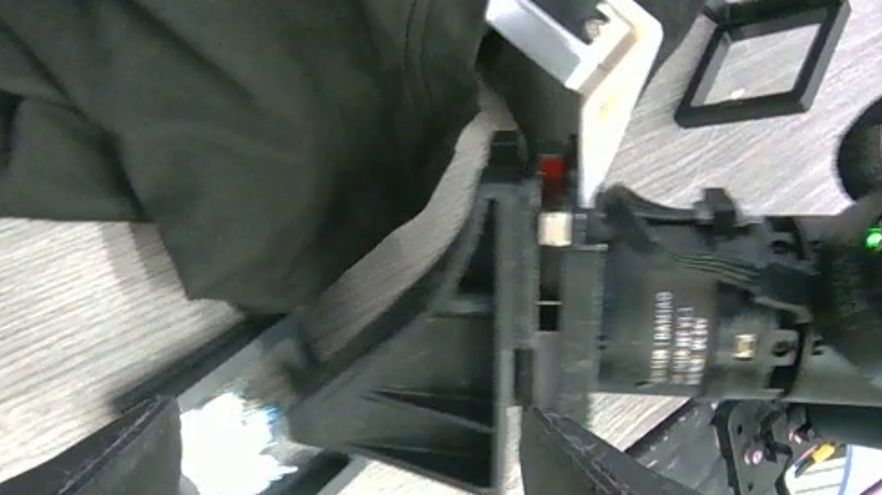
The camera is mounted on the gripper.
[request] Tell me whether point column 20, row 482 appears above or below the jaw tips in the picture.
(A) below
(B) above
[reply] A
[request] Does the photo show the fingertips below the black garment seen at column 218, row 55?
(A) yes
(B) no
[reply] A
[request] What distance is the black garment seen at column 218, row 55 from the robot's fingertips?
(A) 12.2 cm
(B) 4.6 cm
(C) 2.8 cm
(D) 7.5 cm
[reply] A
